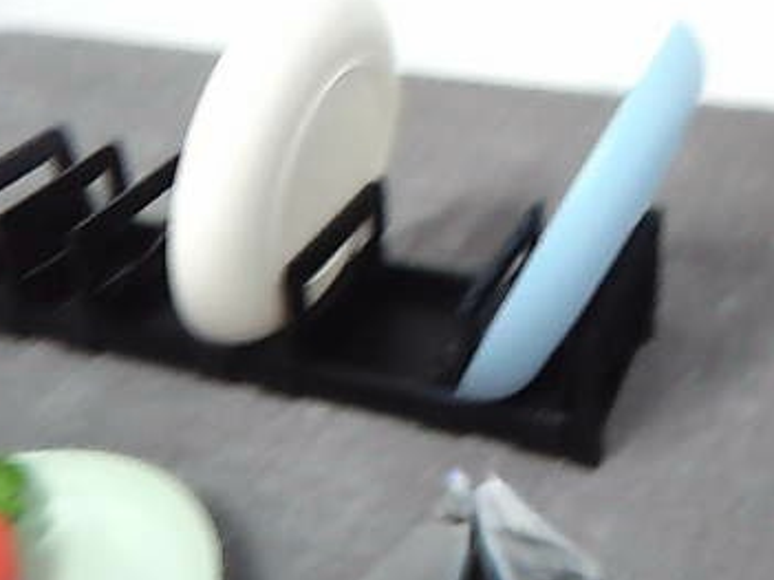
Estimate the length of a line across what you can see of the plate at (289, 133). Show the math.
Actual size: about 17.0 cm
Edge pixels: (177, 304), (375, 4)
Size in pixels = sqrt((375 - 177)^2 + (304 - 4)^2) = 359 px
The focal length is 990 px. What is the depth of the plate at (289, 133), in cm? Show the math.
Depth = focal length * actual size / size in pixels = 990 * 17.0 / 359 = 46.9 cm
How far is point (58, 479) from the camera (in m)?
0.461
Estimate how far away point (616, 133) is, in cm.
37.3
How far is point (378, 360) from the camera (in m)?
0.533
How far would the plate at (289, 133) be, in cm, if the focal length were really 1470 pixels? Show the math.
Depth = focal length * actual size / size in pixels = 1470 * 17.0 / 359 = 69.6 cm
